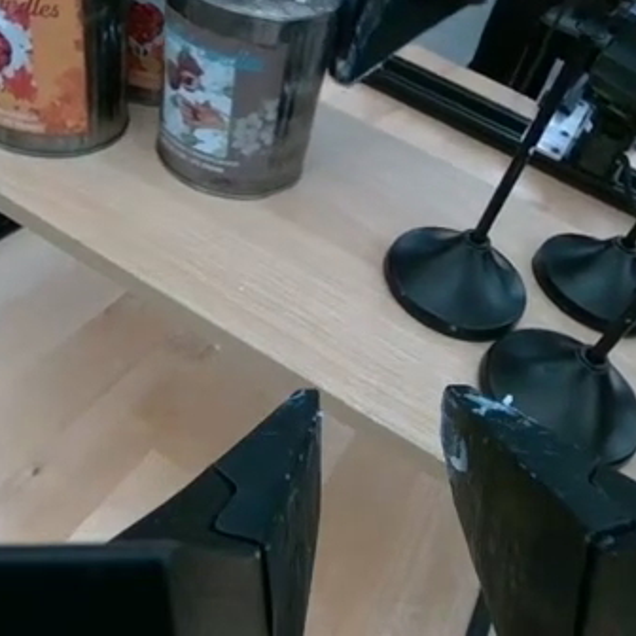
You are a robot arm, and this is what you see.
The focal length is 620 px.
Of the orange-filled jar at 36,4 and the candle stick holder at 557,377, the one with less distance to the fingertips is the candle stick holder.
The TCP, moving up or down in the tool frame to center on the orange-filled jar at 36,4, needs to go 8.3 cm up.
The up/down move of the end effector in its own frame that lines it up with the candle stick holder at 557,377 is 5.4 cm down.
